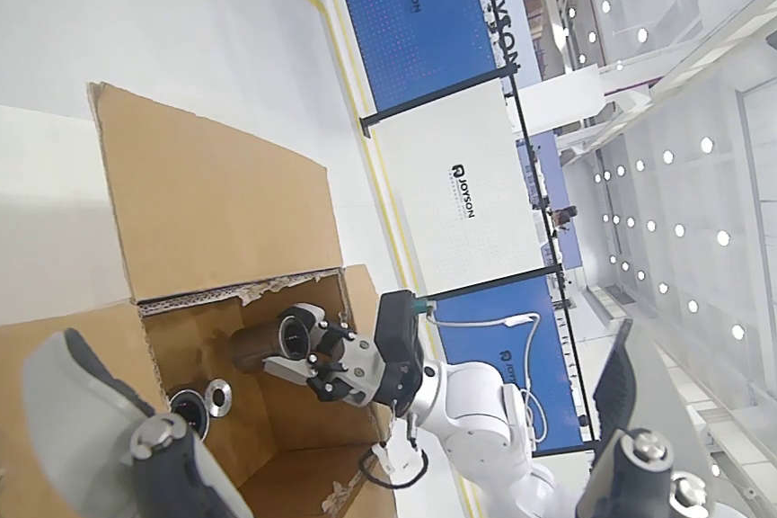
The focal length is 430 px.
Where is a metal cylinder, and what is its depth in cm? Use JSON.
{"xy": [278, 339], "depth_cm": 43.0}
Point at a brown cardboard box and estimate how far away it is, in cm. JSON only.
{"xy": [226, 223], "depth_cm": 31.1}
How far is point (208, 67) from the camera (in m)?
1.60
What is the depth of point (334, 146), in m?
2.62
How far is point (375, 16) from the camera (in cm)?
294.4
